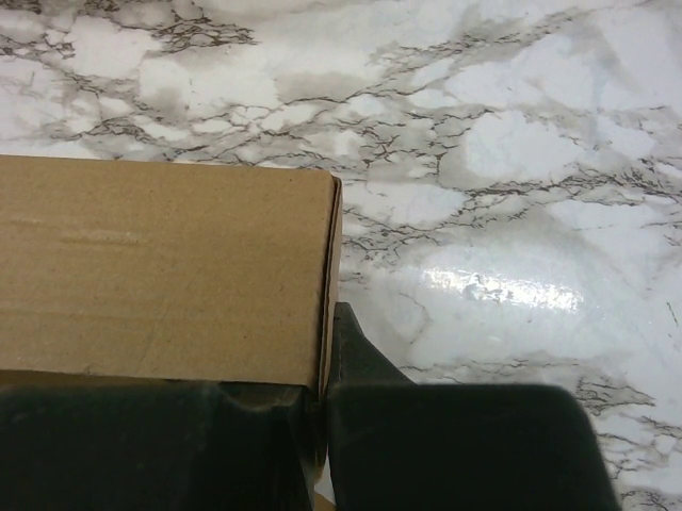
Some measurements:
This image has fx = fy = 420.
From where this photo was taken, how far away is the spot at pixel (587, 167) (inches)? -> approximately 9 inches
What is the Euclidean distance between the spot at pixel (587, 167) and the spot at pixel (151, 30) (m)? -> approximately 0.28 meters
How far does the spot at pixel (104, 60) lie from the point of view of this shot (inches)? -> approximately 11 inches
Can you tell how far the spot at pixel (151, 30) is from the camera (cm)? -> approximately 27 centimeters
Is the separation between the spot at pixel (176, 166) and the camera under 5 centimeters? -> no
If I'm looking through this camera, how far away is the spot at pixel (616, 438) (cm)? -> approximately 22 centimeters
